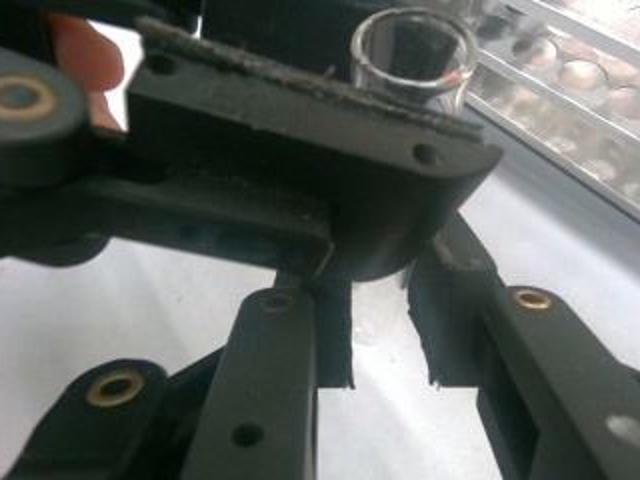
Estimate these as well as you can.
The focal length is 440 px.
Q1. Distance from pixel (341, 369) to pixel (617, 283) (cm)? A rough figure will do. Just the number.
A1. 14

Q2. Could you estimate how far pixel (465, 253) is from the camera (cm)? A rough figure will do. Just the number.
A2. 8

Q3. How far does the camera sit from pixel (617, 283) (cm)? A rough figure will do. Just the number.
A3. 17

Q4. how far away is pixel (597, 81) from the camera in this shot
[cm] A rough figure will do. Just the number.
A4. 16

Q5. What's the depth to pixel (341, 369) (cm)? A rough figure will do. Just the number.
A5. 8

Q6. What's the depth of pixel (511, 195) in this frame (cm)? A rough figure will do. Just the number.
A6. 20

